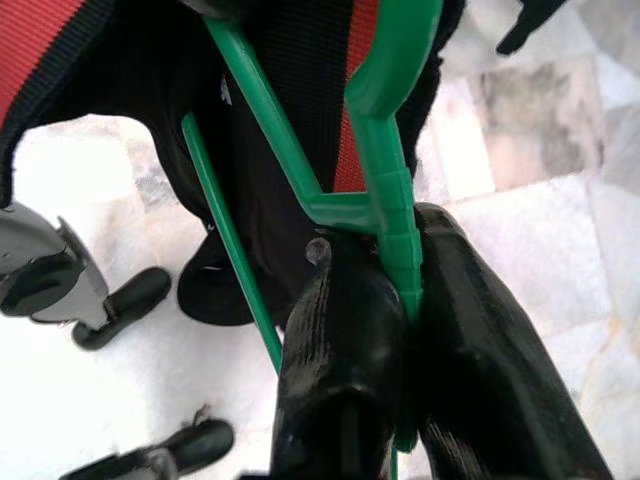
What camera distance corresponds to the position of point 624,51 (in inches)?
39.40

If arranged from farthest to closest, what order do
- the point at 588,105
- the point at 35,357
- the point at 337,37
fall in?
the point at 588,105, the point at 35,357, the point at 337,37

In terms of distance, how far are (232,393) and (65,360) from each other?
286 mm

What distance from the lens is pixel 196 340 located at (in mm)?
715

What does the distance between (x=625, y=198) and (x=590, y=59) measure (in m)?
0.36

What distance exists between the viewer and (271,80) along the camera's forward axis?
9.1 centimetres

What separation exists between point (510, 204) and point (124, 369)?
2.700 feet

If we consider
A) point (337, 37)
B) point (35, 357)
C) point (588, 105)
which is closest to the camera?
point (337, 37)

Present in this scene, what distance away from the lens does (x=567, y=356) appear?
80.2 cm

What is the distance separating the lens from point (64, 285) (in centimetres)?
42.0

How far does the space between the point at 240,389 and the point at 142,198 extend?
408 mm

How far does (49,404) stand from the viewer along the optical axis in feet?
2.15

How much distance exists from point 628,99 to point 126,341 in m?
1.22

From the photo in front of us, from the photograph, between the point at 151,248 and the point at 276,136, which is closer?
the point at 276,136

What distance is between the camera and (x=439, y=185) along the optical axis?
2.850ft

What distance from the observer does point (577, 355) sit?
804 mm

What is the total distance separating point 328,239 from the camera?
0.257 ft

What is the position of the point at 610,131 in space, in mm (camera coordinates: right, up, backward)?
(676, 251, -938)

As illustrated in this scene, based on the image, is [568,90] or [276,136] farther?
[568,90]

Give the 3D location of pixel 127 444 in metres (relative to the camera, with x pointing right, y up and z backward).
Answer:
(-0.316, -0.335, -0.654)

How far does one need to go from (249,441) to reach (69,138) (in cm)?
68.3

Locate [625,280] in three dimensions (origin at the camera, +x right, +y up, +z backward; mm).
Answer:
(641, -88, -848)

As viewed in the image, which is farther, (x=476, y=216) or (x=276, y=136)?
(x=476, y=216)
